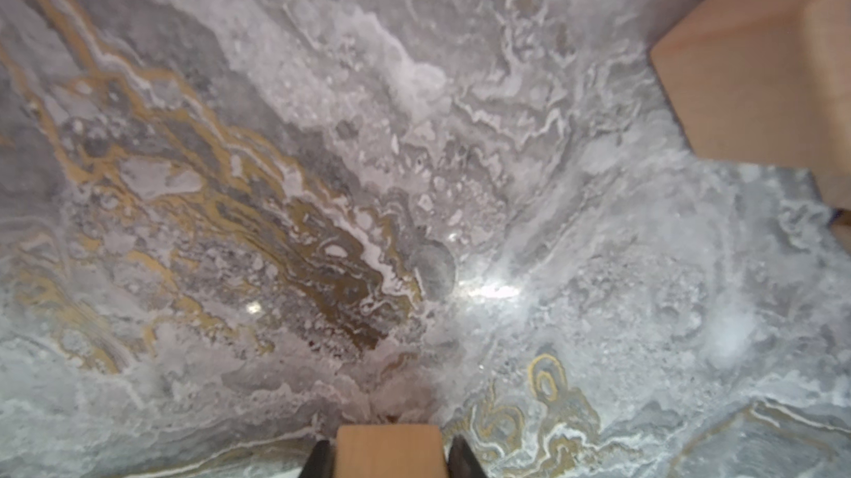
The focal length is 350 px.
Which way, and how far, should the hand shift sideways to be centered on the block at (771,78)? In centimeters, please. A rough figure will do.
7 centimeters right
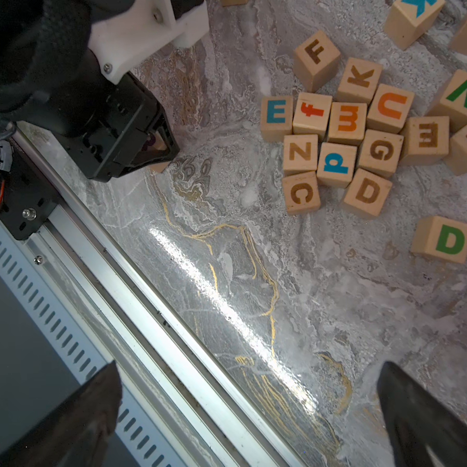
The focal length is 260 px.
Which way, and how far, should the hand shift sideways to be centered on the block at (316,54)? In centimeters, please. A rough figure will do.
6 centimeters right
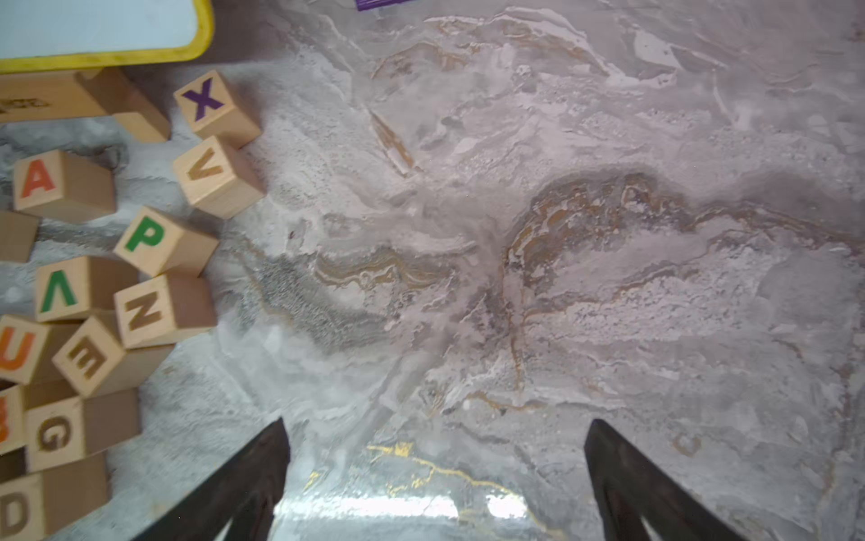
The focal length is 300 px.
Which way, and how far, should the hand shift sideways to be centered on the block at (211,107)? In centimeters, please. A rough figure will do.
13 centimeters left
